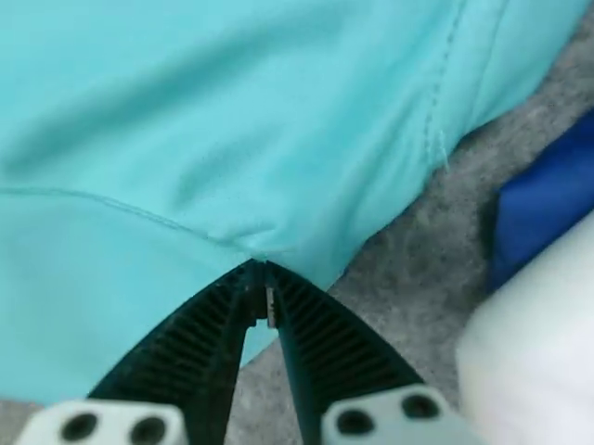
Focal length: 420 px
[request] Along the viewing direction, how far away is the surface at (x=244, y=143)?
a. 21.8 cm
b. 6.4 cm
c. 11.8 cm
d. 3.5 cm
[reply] c
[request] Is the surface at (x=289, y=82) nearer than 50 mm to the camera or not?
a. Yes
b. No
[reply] b
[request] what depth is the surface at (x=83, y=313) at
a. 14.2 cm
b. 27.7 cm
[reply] a
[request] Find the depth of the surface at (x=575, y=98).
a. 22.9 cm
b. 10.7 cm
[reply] b
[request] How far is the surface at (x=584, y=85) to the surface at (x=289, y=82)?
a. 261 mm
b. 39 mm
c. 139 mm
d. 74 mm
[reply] d
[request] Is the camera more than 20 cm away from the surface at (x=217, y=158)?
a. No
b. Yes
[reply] a
